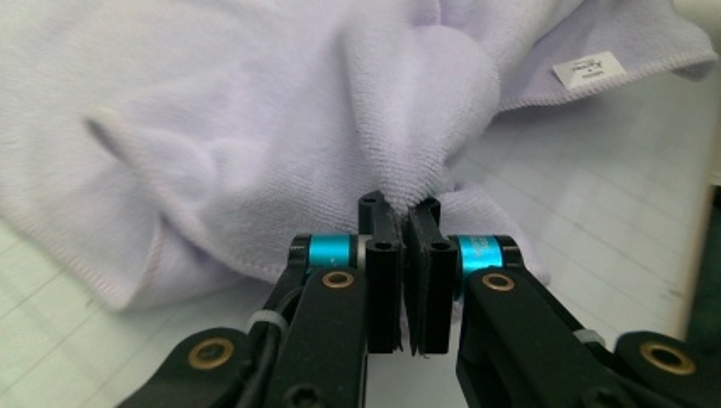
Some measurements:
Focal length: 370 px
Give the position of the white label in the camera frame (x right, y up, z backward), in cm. (12.0, 7.0, -18.6)
